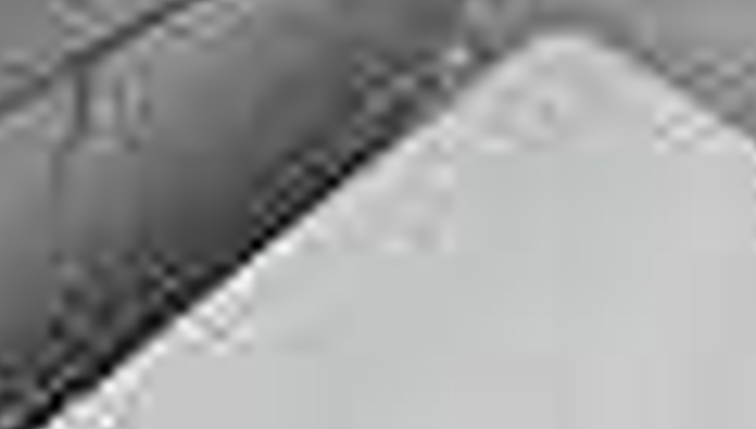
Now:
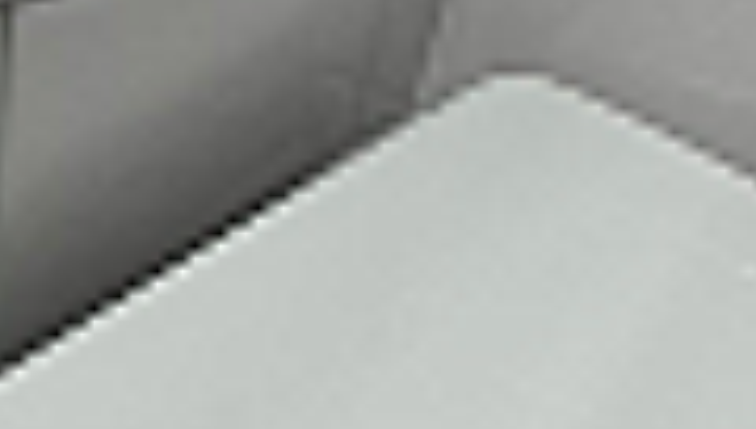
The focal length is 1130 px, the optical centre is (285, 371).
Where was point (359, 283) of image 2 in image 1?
[407, 300]
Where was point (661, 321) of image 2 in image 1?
[695, 344]
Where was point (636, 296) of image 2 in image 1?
[672, 313]
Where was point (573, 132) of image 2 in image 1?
[617, 108]
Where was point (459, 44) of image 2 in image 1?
out of view
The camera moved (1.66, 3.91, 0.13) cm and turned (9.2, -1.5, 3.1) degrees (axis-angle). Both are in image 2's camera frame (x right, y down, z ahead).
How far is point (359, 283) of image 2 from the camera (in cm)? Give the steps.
Same point in image 1: (407, 300)
Lens distortion: small
Without the rotation = (407, 300) rotated by (-9.2, 1.5, -3.1) degrees = (438, 475)
Parallax in y = 475 - 283 = 192 px
Pixels from centre = 475 - 371 = 104 px
Depth = (focal length * move down - pixels from centre * move ahead) / parallax = (1130 * 3.91 - 104 * 0.13) / 192 = (4418.3 - 13.52) / 192 = 4404.78 / 192 = 22.9 cm
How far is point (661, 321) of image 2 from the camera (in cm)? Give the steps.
Same point in image 1: (695, 344)
Lens distortion: small
Without the rotation = (695, 344) rotated by (-9.2, 1.5, -3.1) degrees = (735, 503)
Parallax in y = 503 - 321 = 182 px
Pixels from centre = 503 - 371 = 132 px
Depth = (focal length * move down - pixels from centre * move ahead) / parallax = (1130 * 3.91 - 132 * 0.13) / 182 = (4418.3 - 17.16) / 182 = 4401.14 / 182 = 24.2 cm
